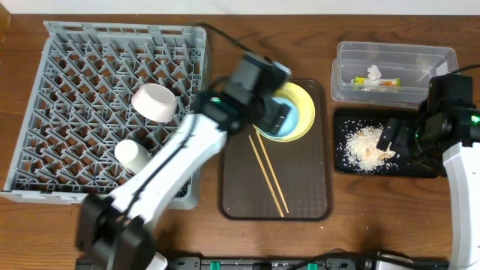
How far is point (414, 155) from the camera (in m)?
0.636
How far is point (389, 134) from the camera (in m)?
0.673
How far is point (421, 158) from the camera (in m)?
0.627
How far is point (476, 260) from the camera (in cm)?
39.7
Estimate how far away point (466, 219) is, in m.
0.428
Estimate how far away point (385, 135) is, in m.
0.674
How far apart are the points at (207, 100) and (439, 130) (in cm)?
33.9
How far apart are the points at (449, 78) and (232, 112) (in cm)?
34.6
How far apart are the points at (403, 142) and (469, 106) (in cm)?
14.1
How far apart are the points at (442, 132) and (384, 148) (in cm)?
19.4
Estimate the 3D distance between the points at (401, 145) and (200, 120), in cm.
39.3
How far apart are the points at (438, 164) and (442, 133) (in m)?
0.179
